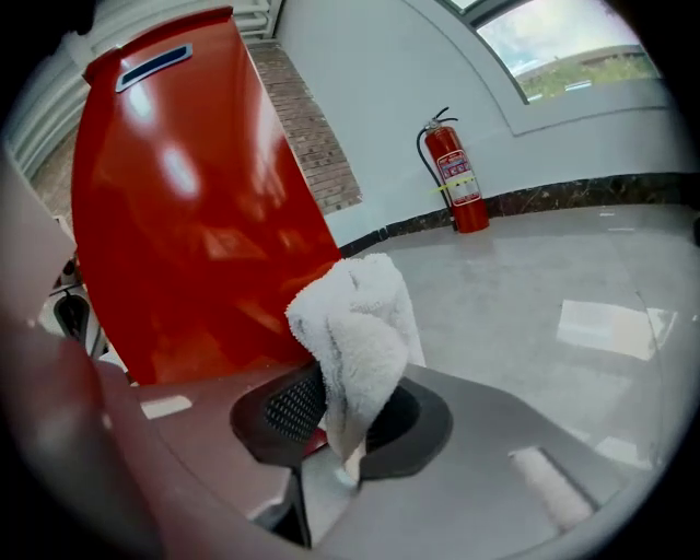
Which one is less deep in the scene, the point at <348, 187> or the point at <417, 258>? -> the point at <417, 258>
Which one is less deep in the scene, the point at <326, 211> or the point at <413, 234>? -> the point at <413, 234>
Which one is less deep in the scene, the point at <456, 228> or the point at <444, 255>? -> the point at <444, 255>
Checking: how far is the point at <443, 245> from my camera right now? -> ~538 mm
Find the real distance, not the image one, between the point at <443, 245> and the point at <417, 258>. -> ~115 mm
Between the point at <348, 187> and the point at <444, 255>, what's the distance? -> ~1007 mm
